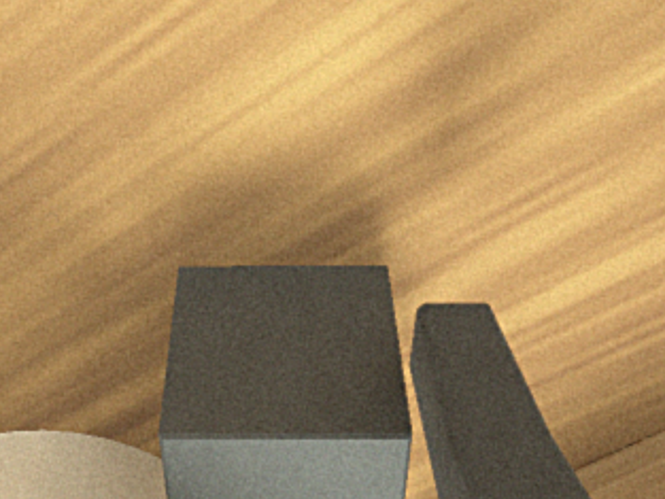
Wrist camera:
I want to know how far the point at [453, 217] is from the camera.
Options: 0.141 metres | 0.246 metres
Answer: 0.141 metres
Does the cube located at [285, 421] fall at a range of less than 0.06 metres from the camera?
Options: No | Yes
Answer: No
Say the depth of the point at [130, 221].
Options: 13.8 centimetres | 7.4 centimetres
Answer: 13.8 centimetres
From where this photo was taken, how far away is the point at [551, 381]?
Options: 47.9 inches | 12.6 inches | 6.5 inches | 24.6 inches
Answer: 6.5 inches
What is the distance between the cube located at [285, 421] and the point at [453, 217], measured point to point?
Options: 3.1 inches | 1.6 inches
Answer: 1.6 inches
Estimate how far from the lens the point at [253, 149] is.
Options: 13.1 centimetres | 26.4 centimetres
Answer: 13.1 centimetres
